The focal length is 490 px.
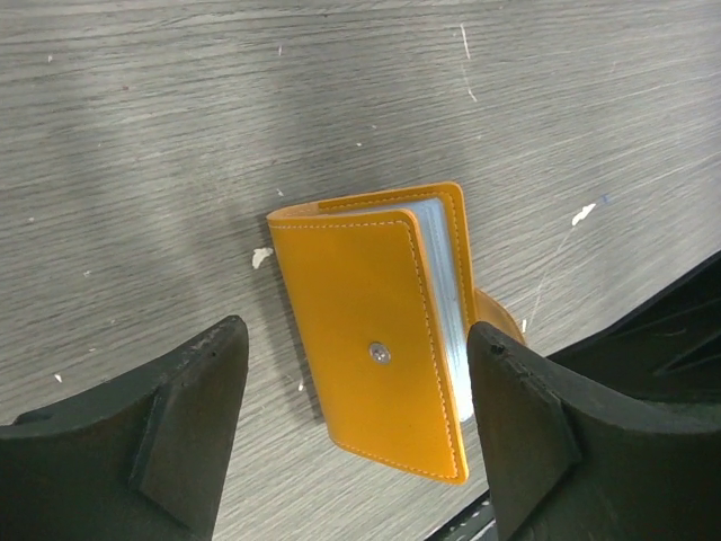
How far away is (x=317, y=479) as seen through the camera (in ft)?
0.76

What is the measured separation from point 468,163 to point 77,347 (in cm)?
20.0

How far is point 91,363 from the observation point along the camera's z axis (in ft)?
0.56

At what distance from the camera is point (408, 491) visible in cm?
26.8

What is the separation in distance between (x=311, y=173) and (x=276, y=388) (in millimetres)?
94

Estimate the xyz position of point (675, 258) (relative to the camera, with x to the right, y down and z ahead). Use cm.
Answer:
(27.5, -1.0, 42.0)

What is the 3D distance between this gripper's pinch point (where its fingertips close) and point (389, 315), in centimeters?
2.2

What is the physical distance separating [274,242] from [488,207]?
0.14m

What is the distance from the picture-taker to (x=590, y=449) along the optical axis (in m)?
0.07

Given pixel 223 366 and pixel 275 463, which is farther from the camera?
pixel 275 463

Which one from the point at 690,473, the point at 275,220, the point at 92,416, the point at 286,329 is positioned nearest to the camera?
the point at 690,473

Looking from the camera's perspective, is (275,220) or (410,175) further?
(410,175)

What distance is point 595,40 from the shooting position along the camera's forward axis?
12.21 inches

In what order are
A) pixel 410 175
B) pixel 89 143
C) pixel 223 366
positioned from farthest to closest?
pixel 410 175 > pixel 89 143 > pixel 223 366

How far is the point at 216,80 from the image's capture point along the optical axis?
0.18m

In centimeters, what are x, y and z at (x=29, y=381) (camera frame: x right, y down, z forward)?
(-10.9, 3.7, 16.0)

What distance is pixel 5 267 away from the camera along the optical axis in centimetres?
15.2

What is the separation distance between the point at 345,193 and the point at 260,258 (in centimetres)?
4.9

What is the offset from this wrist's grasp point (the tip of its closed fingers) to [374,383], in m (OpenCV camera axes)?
(0.007, 0.024, 0.035)

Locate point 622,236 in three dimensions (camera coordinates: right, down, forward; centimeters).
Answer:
(19.7, -2.6, 36.3)

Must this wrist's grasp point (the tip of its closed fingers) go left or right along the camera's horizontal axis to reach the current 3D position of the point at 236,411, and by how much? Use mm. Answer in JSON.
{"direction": "left", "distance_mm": 33}

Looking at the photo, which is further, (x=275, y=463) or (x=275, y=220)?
(x=275, y=463)

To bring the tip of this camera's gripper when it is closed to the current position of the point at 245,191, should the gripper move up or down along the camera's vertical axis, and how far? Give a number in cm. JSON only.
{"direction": "up", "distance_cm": 5.0}

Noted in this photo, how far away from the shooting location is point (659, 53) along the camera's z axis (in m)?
0.36

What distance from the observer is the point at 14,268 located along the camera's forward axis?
0.15m

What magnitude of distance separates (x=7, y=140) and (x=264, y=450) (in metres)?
0.15

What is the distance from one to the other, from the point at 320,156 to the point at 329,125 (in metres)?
0.01
